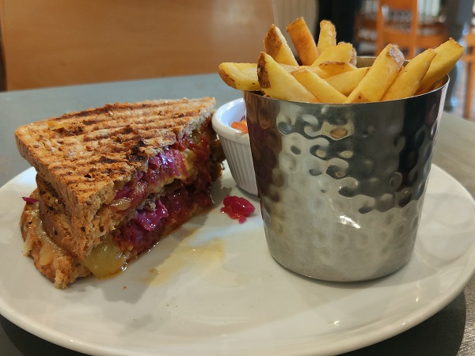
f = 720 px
distance camera the sandwich half
Give it in millimetres.
343mm
How far away from the viewer does the pile of french fries sit? Give it in millimetres.
302mm
How far do you reckon the pile of french fries at pixel (337, 70) is from the white ramekin at pixel (236, 144)? Give it in millimetres.
106mm
